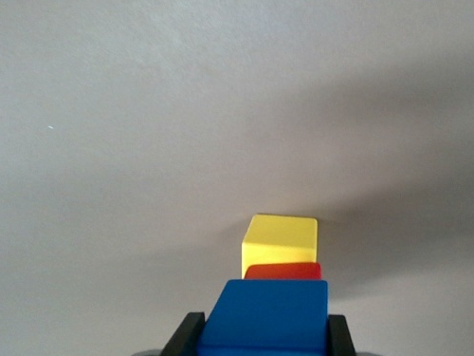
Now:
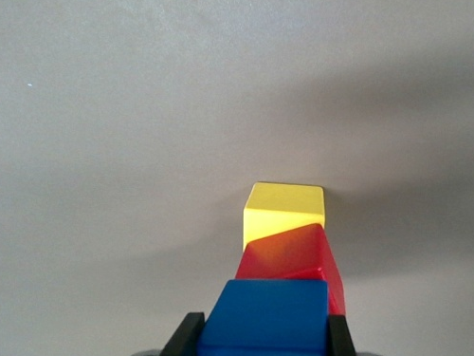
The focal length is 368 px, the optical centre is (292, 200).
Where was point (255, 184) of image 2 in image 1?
[254, 215]
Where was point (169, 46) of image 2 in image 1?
[175, 90]
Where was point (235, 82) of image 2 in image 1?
[236, 122]
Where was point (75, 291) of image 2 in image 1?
[88, 310]
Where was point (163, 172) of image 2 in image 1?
[170, 202]
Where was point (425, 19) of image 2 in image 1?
[410, 66]
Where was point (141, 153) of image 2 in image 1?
[150, 185]
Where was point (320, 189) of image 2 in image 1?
[315, 220]
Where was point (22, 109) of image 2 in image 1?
[42, 145]
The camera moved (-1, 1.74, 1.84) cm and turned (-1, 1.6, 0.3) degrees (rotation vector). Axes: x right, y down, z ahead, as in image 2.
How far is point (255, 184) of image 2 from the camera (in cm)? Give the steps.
Match in image 1: (254, 215)
Lens distortion: small
Corrected for the turn = (254, 215) rotated by (1, -1.6, -0.3) degrees = (244, 209)
Shift in y = 209 - 184 = 25 px
Pixels from centre = 209 - 200 = 9 px
Depth = (focal length * move down - pixels from centre * move ahead) / shift = (368 * 1.74 - 9 * 1.84) / 25 = (640.32 - 16.56) / 25 = 623.76 / 25 = 25.0 cm
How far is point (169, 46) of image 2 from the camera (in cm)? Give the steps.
Match in image 1: (175, 90)
Lens distortion: small
Corrected for the turn = (175, 90) rotated by (1, -1.6, -0.3) degrees = (162, 83)
Shift in y = 83 - 46 = 37 px
Pixels from centre = 83 - 200 = -117 px
Depth = (focal length * move down - pixels from centre * move ahead) / shift = (368 * 1.74 - (-117) * 1.84) / 37 = (640.32 - (-215.28)) / 37 = 855.6 / 37 = 23.1 cm
